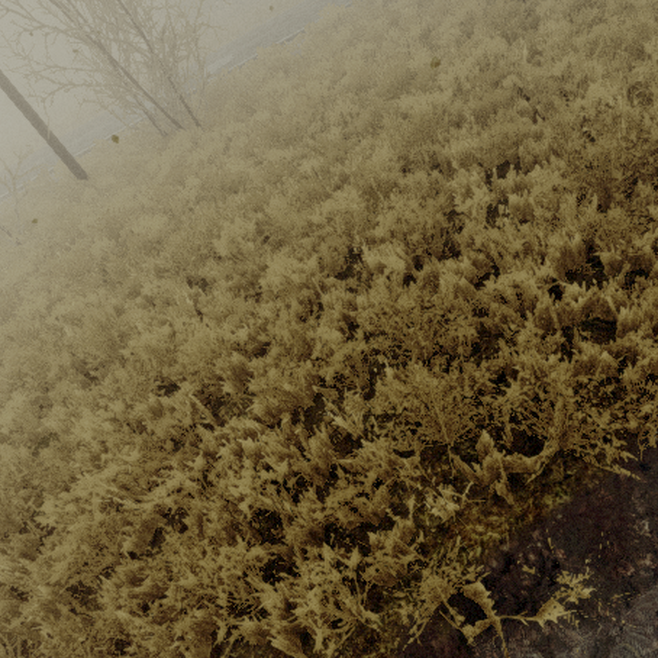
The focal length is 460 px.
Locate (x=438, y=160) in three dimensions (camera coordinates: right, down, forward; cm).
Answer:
(148, -229, 617)

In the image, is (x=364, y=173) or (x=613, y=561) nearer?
(x=613, y=561)

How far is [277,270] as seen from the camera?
500 cm

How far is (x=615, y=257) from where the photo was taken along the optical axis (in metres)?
3.85

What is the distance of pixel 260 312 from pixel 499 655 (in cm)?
360

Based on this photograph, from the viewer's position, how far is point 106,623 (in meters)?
3.29

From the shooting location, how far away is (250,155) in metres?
9.38

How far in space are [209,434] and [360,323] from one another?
1.71m

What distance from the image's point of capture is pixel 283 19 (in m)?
19.4

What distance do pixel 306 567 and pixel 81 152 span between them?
19.1m

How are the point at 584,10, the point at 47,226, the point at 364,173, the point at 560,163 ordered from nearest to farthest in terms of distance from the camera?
1. the point at 560,163
2. the point at 364,173
3. the point at 584,10
4. the point at 47,226

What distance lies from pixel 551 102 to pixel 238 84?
32.8 feet

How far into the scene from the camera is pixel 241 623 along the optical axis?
301cm

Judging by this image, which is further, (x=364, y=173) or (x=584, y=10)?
(x=584, y=10)

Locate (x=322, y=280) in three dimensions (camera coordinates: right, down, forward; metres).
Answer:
(-0.07, -0.56, 5.27)

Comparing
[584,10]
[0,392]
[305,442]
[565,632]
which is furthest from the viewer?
[584,10]

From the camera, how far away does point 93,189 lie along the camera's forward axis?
1143cm

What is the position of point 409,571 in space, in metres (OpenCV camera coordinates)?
(0.52, 1.55, 3.03)

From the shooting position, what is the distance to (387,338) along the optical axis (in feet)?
13.7

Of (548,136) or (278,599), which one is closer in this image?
(278,599)

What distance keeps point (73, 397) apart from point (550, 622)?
5.09 m

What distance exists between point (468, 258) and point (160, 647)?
13.0 ft
